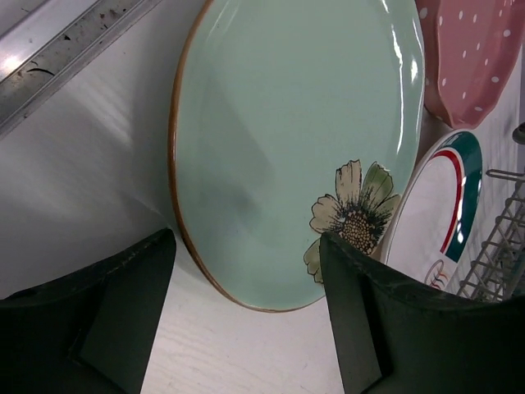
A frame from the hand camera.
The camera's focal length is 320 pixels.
Prompt: What direction, left or right, puts the gripper in line with the mint plate at pixel [287, 139]?
Response: right

Prompt: fingers to the metal rail at pixel [57, 57] how far
In inches, please. Just the number.
Response: 3.9

Prompt: Left or right: where is the pink plate at pixel [472, 57] relative to the jaws?
Response: right

